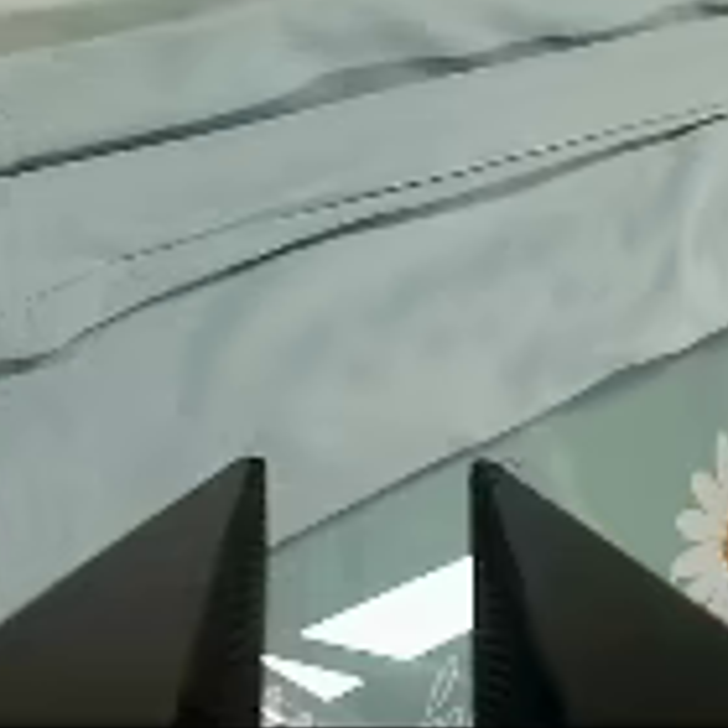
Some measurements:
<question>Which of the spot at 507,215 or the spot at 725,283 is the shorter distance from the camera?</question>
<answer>The spot at 507,215</answer>
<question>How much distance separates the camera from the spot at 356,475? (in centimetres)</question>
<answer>41.9 centimeters</answer>
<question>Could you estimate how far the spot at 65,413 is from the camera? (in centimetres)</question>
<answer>34.5 centimeters</answer>
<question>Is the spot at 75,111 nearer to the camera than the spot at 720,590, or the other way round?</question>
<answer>The spot at 75,111</answer>
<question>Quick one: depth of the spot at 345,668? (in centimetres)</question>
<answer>43.1 centimeters</answer>
